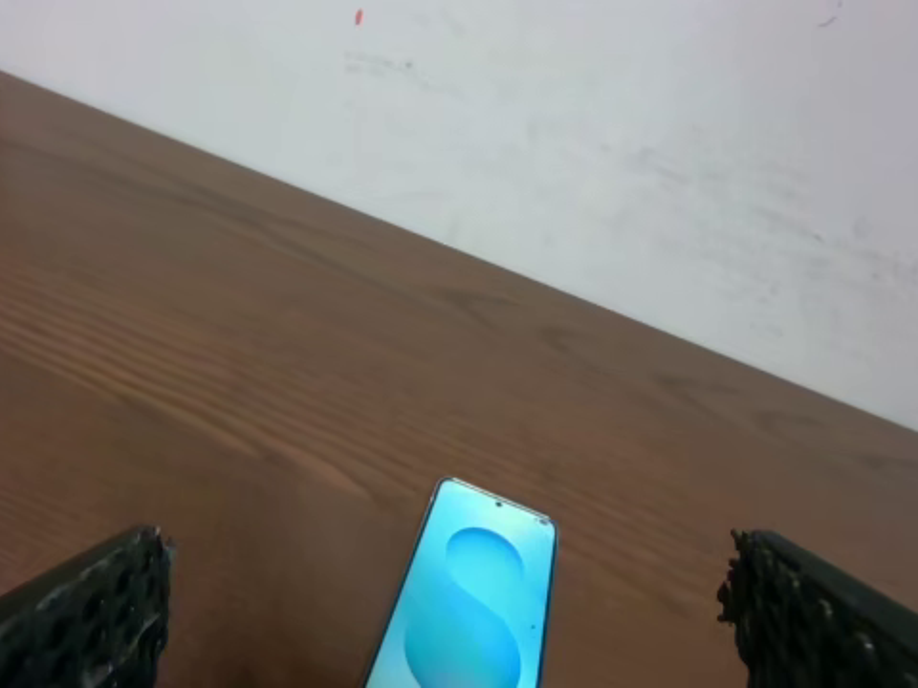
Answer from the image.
1. How far is the phone at column 463, row 641 displaced vertically from the end effector's aim, in the end effector frame (centimeters)? No need to be exact.
Down: 16 cm.
2. What forward advance puts the fingertips level with the phone at column 463, row 641 (centimeters)? No need to be exact.
Roughly 11 cm.
